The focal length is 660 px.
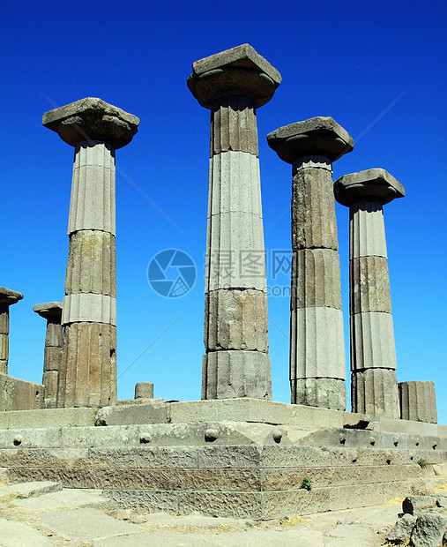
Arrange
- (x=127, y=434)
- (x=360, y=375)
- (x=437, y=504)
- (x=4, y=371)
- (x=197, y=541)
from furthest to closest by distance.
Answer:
(x=4, y=371) → (x=360, y=375) → (x=127, y=434) → (x=437, y=504) → (x=197, y=541)

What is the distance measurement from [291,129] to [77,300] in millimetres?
6764

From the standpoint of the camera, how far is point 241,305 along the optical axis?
38.9 ft

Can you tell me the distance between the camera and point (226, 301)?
468 inches

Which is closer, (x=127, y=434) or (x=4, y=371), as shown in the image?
(x=127, y=434)

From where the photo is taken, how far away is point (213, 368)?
11.5 metres

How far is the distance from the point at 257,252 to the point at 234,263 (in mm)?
494

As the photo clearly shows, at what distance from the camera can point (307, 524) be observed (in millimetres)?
9008

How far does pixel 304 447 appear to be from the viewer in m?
10.1

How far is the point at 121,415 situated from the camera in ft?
38.0

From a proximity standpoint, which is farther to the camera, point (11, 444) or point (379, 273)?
point (379, 273)

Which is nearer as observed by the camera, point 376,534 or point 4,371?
point 376,534

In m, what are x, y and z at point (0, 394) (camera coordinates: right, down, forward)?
(-5.84, 3.17, 17.27)

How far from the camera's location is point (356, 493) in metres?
11.3

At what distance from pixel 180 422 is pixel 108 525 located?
2.68 metres

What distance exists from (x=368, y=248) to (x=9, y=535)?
15.1 metres

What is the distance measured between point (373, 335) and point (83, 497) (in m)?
11.8

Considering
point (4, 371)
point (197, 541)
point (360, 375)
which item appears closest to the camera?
point (197, 541)

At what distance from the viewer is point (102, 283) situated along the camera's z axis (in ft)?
48.3

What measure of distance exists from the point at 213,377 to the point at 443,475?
26.6 ft

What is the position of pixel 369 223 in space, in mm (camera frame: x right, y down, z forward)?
(4509, -1535, 20312)

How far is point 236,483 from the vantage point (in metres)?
9.12

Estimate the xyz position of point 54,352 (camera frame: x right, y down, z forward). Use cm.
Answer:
(-685, 319, 2667)
